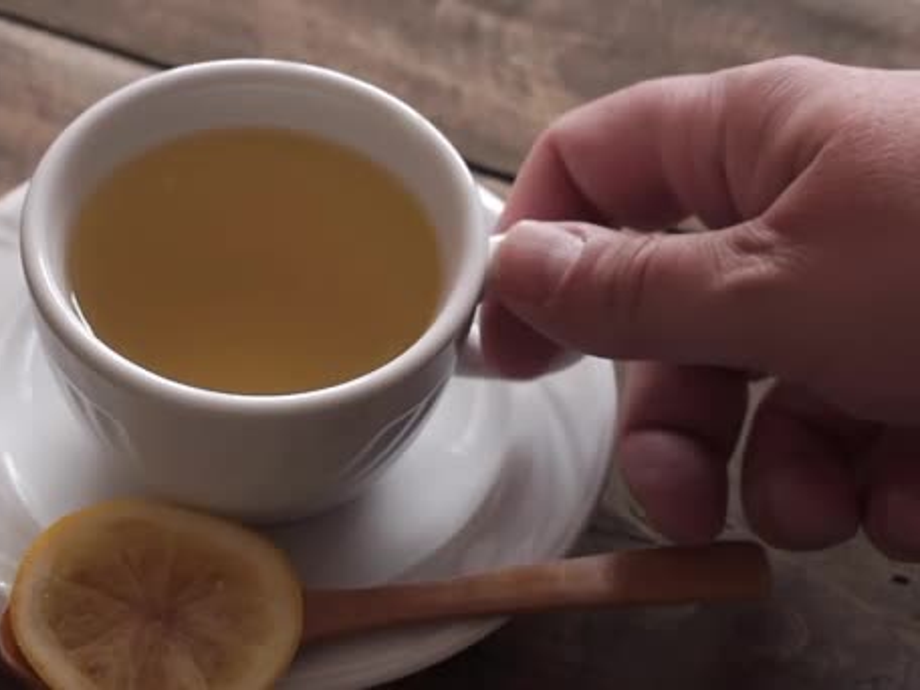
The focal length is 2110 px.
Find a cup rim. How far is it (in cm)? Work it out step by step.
Location: (210, 398)
Opposite edges: (21, 245), (485, 261)
Apparent span = √((485 - 21)² + (261 - 245)²) = 464 px
Physical span ≈ 8.7 cm
Distance from the camera = focal length × physical span / apparent span = 2110 × 8.7 / 464 = 39.6 cm
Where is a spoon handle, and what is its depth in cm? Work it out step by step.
Location: (549, 590)
Opposite edges: (303, 610), (767, 565)
Apparent span = √((767 - 303)² + (610 - 565)²) = 466 px
Physical span ≈ 9.3 cm
Distance from the camera = focal length × physical span / apparent span = 2110 × 9.3 / 466 = 42.1 cm
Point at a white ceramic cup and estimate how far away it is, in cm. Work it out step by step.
Location: (231, 424)
Opposite edges: (235, 61), (271, 521)
Apparent span = √((271 - 235)² + (521 - 61)²) = 461 px
Physical span ≈ 8.9 cm
Distance from the camera = focal length × physical span / apparent span = 2110 × 8.9 / 461 = 40.7 cm
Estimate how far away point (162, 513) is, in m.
0.415
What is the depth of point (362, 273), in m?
0.452
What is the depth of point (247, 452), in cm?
39.3
